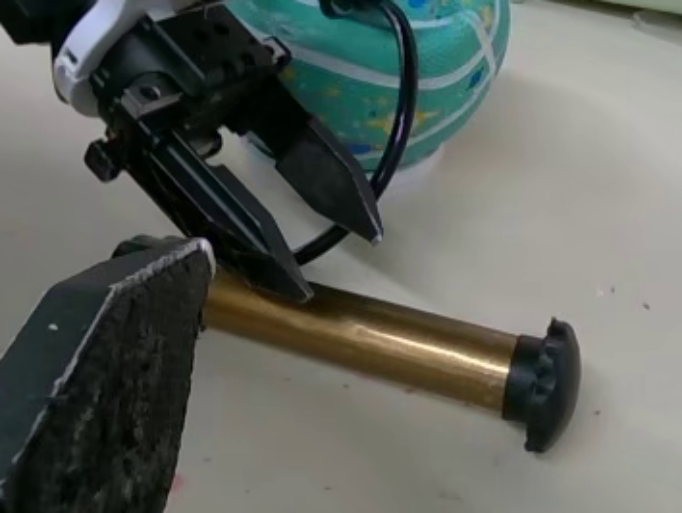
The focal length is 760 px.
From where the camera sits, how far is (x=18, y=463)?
0.060 meters

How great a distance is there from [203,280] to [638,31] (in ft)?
1.912

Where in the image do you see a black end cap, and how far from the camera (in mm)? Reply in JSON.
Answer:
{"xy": [538, 382], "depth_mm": 257}

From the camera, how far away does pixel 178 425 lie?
0.093m

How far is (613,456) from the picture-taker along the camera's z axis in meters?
0.266

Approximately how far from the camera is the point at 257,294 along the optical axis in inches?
11.83

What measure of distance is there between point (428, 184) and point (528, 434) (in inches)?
6.84

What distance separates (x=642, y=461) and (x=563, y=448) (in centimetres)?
2.8

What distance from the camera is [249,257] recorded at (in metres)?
0.267

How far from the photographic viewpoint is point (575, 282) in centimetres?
33.6

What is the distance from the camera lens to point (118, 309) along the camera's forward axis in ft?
0.243

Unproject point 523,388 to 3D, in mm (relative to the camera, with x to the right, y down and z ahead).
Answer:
(63, 45, 259)

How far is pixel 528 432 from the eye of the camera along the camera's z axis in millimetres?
263

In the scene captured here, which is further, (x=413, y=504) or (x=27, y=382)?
(x=413, y=504)

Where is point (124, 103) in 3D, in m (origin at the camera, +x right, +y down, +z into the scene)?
(-0.070, -0.050, 0.250)

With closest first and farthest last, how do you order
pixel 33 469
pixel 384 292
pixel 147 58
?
pixel 33 469, pixel 147 58, pixel 384 292

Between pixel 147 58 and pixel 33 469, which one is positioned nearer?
pixel 33 469

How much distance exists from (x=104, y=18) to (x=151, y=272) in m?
0.188
